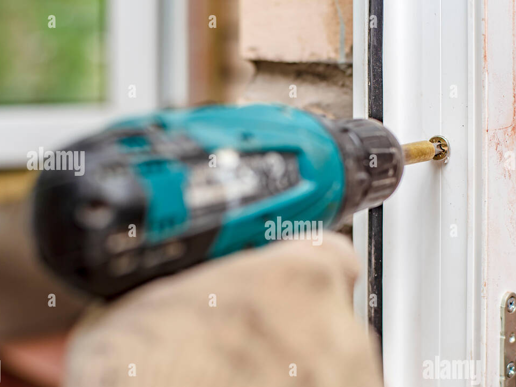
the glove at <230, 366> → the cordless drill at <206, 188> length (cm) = 7.8
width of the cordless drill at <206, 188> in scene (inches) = 2.5
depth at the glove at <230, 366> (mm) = 416
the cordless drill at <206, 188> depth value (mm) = 436
